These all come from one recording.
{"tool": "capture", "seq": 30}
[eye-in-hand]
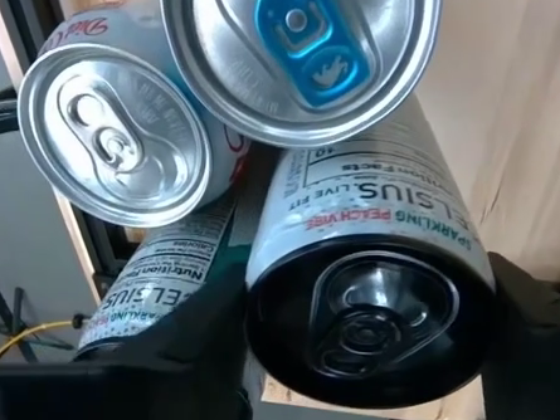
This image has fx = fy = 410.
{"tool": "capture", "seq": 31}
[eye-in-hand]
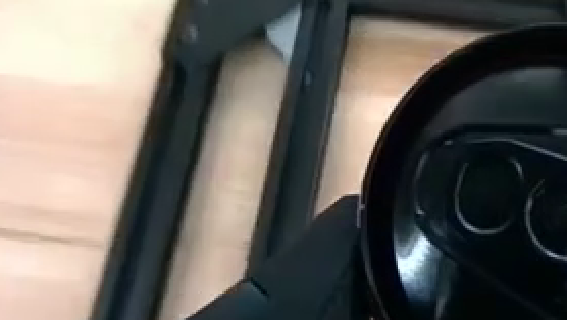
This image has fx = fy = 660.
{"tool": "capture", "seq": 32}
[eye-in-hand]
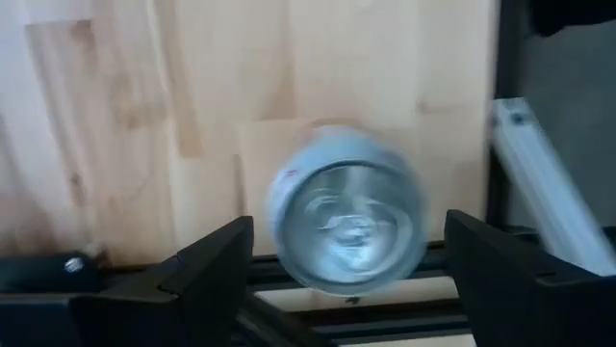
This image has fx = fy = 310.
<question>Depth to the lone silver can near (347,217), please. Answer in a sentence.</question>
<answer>In camera coordinates, the lone silver can near (347,217) has a depth of 113mm.</answer>
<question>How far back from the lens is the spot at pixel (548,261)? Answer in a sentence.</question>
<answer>From where the picture was taken, the spot at pixel (548,261) is about 69mm away.</answer>
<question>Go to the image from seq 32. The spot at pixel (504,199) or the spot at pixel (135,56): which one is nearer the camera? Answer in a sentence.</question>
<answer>Comparing the spot at pixel (504,199) with the spot at pixel (135,56), the nearer to the camera is the spot at pixel (135,56).</answer>
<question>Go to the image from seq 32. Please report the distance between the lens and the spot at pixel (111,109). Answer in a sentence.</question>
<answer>From the lens, the spot at pixel (111,109) is about 217mm away.</answer>
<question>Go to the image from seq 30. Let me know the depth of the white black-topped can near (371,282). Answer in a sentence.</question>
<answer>The camera depth at the white black-topped can near (371,282) is 80mm.</answer>
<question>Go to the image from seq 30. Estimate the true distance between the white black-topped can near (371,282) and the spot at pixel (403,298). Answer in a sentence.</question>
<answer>The estimated distance from the spot at pixel (403,298) to the white black-topped can near (371,282) is 7mm.</answer>
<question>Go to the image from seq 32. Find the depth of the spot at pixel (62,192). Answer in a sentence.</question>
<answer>By my estimate, the spot at pixel (62,192) is 228mm from the camera.</answer>
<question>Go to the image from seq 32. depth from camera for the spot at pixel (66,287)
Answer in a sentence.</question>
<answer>From where the picture was taken, the spot at pixel (66,287) is about 221mm away.</answer>
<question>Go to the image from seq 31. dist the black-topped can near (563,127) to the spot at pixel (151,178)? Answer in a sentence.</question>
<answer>The segment joining the black-topped can near (563,127) and the spot at pixel (151,178) has a length of 231mm.</answer>
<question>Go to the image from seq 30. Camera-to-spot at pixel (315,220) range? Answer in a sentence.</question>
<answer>The estimated depth of the spot at pixel (315,220) from the camera is 82mm.</answer>
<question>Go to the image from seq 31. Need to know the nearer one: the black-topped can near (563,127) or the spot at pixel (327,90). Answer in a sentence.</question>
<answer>Of the spot at pixel (327,90) and the black-topped can near (563,127), the one nearer the lens is the black-topped can near (563,127).</answer>
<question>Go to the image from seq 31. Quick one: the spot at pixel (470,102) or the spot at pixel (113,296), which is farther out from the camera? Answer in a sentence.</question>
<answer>Of the spot at pixel (113,296) and the spot at pixel (470,102), the more distant from the viewpoint is the spot at pixel (113,296).</answer>
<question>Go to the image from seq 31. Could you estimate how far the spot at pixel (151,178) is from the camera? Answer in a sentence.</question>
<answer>Measured from the camera, the spot at pixel (151,178) is 300mm away.</answer>
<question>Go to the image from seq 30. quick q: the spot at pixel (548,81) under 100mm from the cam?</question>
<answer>nope</answer>
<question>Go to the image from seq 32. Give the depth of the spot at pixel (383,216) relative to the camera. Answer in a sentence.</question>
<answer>The camera depth at the spot at pixel (383,216) is 113mm.</answer>
